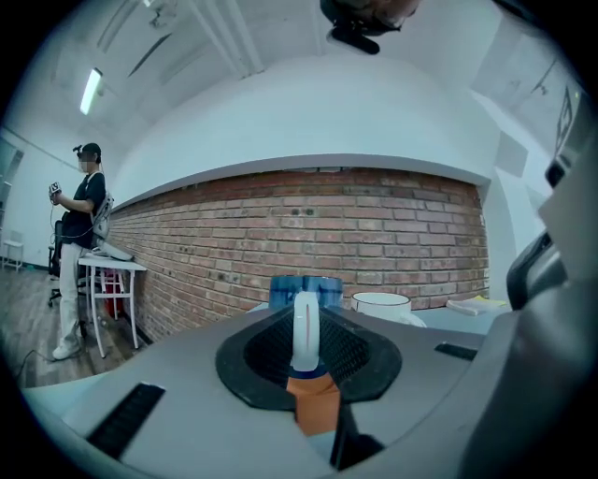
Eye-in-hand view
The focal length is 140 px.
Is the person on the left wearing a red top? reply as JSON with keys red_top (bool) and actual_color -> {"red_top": false, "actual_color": "dark, black or navy"}
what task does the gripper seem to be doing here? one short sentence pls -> It seems to be reaching toward or handling an item on the table, possibly the blue translucent object or the white mug, though the exact task isn't clear.
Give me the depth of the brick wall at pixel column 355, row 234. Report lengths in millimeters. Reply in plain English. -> Depth: 597mm.
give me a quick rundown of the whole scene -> A fisheye view over a gripper shows a blue translucent object and a white mug in front of a brick wall, with white wall above. On the left, a person in a dark top, cap and light trousers stands by a white table on a wood-look floor, holding a device. A lit tube light hangs from the ceiling.
